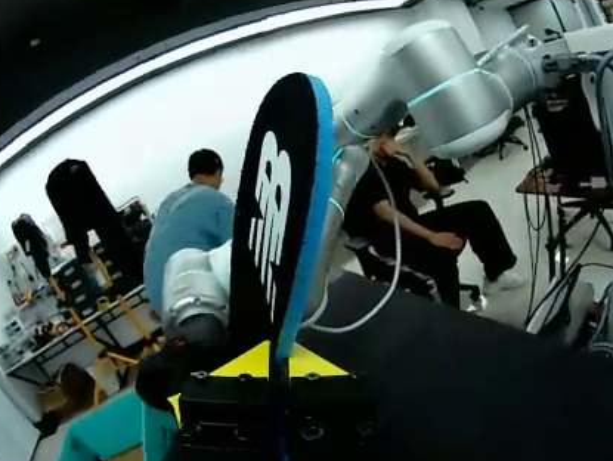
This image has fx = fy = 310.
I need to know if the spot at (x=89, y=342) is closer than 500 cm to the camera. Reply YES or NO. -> YES
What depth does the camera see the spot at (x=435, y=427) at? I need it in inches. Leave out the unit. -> 16.0
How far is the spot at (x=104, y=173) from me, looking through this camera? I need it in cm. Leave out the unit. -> 255.7
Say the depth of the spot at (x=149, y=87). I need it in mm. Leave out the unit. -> 2683
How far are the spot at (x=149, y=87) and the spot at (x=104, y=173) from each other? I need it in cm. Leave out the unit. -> 100.3
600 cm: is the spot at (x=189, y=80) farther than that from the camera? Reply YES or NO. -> NO
